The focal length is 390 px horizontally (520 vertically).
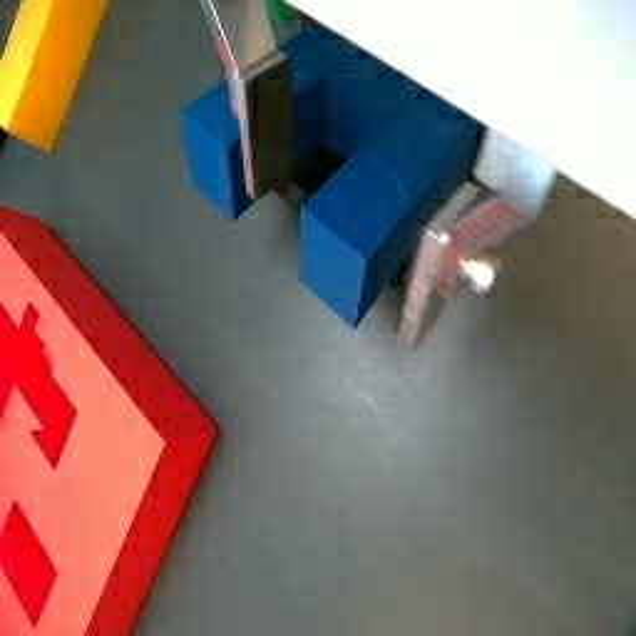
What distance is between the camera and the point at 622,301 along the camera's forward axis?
18.4cm

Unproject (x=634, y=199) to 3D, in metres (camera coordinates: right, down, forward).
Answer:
(0.050, -0.014, 0.059)

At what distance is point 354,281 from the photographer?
5.67 inches

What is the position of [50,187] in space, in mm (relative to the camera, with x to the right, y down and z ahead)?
(-230, -89, 342)

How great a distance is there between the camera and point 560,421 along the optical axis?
7.48 inches

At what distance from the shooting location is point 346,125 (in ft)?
0.643

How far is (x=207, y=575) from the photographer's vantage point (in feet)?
0.843

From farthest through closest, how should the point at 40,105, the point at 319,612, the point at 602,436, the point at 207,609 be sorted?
the point at 40,105 > the point at 207,609 > the point at 319,612 > the point at 602,436

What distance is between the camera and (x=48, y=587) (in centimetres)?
26.5

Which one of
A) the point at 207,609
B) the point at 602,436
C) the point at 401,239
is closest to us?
the point at 401,239

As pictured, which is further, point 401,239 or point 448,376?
point 448,376

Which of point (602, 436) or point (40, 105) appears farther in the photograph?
point (40, 105)

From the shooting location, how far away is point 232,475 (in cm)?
25.5

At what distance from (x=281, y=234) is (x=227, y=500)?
5.34 inches

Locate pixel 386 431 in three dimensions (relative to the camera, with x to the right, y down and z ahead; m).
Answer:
(0.043, 0.047, 0.221)

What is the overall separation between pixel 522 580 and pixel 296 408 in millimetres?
136

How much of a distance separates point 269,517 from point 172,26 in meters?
0.284

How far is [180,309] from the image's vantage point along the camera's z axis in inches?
11.01

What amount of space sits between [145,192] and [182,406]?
0.133 metres

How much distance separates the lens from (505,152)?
3.72 inches

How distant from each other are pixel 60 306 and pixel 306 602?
209mm

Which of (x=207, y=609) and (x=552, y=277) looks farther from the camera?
(x=207, y=609)
